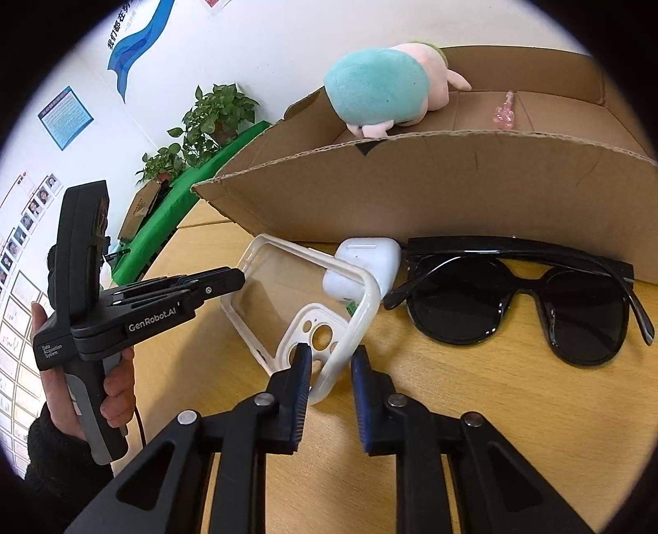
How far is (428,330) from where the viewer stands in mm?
121

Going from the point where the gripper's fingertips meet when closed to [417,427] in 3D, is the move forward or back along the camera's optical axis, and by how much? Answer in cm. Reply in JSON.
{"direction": "back", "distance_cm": 6.6}

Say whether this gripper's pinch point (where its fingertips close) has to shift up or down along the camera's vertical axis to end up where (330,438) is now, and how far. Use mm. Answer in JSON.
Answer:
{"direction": "down", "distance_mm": 43}

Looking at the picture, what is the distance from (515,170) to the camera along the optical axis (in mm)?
72

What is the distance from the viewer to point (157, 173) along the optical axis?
146.5cm

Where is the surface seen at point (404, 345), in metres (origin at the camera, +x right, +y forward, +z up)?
(0.039, 0.125, -0.032)

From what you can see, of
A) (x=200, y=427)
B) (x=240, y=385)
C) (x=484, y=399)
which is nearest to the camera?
(x=200, y=427)

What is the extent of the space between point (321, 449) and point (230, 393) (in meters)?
0.081

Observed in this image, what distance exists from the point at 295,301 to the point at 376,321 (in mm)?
60

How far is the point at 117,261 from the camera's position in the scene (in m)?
0.812

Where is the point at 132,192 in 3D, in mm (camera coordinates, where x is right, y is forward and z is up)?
(-1602, 1481, 735)

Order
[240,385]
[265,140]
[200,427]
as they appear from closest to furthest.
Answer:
[200,427], [240,385], [265,140]

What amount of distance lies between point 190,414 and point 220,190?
0.162 m

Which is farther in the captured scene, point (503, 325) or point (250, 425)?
point (503, 325)

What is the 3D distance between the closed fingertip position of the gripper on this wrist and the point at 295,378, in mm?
39

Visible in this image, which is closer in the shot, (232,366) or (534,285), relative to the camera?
(534,285)

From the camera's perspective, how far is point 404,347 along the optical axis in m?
0.124

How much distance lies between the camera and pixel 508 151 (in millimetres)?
67

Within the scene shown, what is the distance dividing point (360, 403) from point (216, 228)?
339mm

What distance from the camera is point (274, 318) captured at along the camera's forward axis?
17.4 cm

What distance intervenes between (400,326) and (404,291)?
0.76 inches

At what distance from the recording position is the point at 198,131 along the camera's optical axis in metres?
0.886

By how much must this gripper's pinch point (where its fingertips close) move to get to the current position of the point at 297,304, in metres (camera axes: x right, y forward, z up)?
(-0.023, 0.040, 0.023)

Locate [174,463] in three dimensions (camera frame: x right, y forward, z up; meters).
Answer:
(-0.041, 0.044, -0.048)

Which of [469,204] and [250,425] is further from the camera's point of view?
[469,204]

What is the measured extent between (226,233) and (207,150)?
39.14 inches

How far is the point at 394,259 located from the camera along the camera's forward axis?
14.2 centimetres
